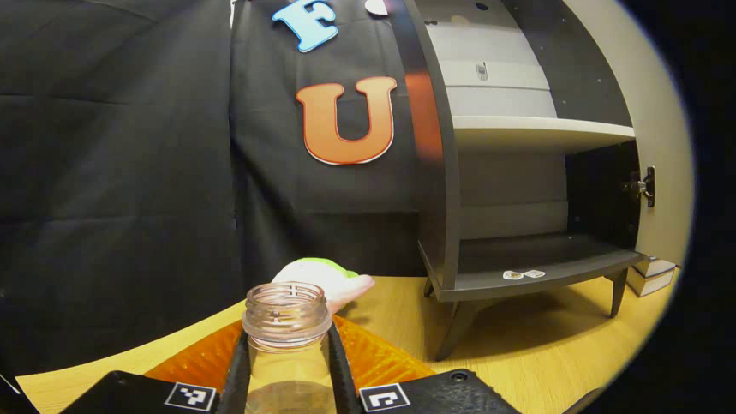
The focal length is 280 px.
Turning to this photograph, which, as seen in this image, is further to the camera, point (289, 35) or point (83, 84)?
point (289, 35)

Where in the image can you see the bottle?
[289,367]

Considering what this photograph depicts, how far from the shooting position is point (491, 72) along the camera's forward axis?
48.2 centimetres

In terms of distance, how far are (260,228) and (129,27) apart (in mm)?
842

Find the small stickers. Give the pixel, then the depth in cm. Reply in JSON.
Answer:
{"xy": [519, 276], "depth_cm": 27.9}

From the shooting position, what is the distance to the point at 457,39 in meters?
0.489

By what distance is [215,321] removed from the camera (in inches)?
15.60

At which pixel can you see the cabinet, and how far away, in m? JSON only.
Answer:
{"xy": [523, 135], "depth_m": 0.303}

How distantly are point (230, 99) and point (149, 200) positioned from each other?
0.483 m

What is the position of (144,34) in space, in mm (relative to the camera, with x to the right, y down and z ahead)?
(-596, -582, 435)

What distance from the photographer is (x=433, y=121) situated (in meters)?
0.282

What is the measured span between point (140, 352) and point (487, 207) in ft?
2.141

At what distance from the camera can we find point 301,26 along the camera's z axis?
76.0 cm

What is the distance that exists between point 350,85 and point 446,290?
0.698 metres

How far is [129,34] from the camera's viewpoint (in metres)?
0.390

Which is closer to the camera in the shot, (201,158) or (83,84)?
(83,84)

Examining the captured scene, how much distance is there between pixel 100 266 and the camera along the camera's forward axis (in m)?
0.418

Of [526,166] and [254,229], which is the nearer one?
[526,166]

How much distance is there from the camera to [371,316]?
46.6 centimetres

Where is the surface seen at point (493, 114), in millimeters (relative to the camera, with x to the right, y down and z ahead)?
(267, -202, 489)
